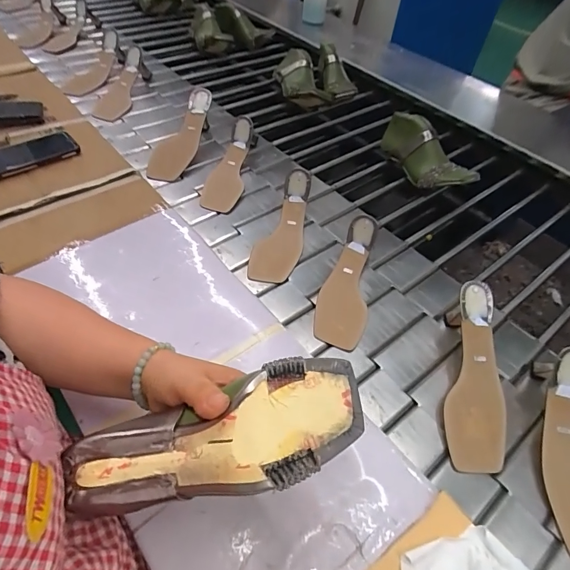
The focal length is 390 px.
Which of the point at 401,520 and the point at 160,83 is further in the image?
the point at 160,83

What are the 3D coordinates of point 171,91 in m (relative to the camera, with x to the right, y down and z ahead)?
(-0.276, -0.472, 0.942)

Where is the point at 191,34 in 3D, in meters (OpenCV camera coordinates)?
(-0.268, -0.719, 1.110)

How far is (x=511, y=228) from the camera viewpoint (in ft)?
3.09

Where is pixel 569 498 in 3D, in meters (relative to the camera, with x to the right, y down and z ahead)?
(0.316, 0.236, 0.428)

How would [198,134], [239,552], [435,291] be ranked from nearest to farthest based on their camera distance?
[239,552] → [435,291] → [198,134]

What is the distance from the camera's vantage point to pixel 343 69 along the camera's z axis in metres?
1.02

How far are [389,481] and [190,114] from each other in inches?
29.41

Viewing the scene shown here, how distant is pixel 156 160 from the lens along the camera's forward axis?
0.78 metres

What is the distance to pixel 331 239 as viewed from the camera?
0.67 meters

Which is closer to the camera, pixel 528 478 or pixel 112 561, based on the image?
pixel 112 561

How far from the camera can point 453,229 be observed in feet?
3.38

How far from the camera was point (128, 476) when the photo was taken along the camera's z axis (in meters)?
0.27

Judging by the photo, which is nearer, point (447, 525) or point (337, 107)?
point (447, 525)

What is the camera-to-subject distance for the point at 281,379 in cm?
28.2

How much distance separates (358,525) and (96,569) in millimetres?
214

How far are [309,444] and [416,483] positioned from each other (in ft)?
0.60

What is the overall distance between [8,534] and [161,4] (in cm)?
139.7

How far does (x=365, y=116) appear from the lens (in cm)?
101.8

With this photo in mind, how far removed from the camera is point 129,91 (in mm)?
905

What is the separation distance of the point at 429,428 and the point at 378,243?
324mm

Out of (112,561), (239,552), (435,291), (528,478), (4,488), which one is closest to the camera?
(4,488)

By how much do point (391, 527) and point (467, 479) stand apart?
0.14 m
